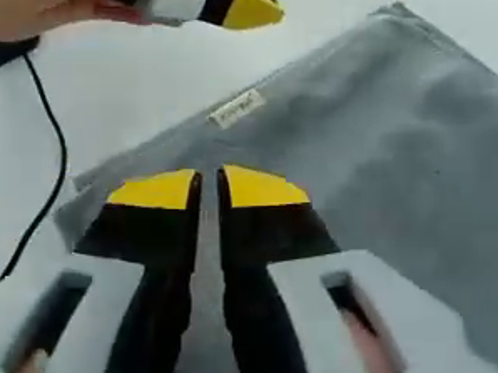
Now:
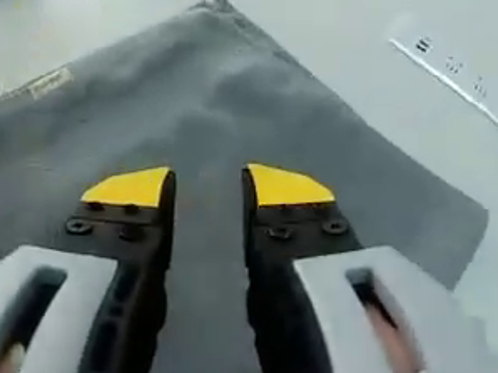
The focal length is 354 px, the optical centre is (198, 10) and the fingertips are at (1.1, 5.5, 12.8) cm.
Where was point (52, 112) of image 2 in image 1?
[246, 144]
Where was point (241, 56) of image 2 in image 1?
[441, 61]
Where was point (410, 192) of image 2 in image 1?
out of view
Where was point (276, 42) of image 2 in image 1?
[458, 45]
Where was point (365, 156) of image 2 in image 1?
out of view
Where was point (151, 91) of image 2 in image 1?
[357, 106]
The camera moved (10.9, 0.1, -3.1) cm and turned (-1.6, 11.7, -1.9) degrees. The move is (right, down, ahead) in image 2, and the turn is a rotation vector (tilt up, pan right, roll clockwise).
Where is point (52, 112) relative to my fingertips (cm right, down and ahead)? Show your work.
Match in image 1: (246, 144)
Lens distortion: too large to triangulate
Depth by eye ≈ 27.7 cm
Right of the camera ≈ -12.5 cm
Down from the camera ≈ 8.8 cm
Offset = (right, down, depth) − fingertips = (-12.5, 8.8, 27.7) − (1.1, 5.5, 12.8) = (-13.6, 3.3, 14.9) cm
Between the fingers? no
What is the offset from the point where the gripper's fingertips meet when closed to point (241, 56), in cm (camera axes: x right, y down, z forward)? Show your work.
Match in image 1: (441, 61)
Lens distortion: too large to triangulate
Depth by eye ≈ 32.3 cm
Right of the camera = (x − centre x) × depth ÷ focal length = (241 − 198) × 32.3 ÷ 354 = 3.9 cm
Down from the camera = (y − centre y) × depth ÷ focal length = (56 − 10) × 32.3 ÷ 354 = 4.2 cm
Offset = (right, down, depth) − fingertips = (3.9, 4.2, 32.3) − (1.1, 5.5, 12.8) = (2.8, -1.3, 19.5) cm
Between the fingers? no
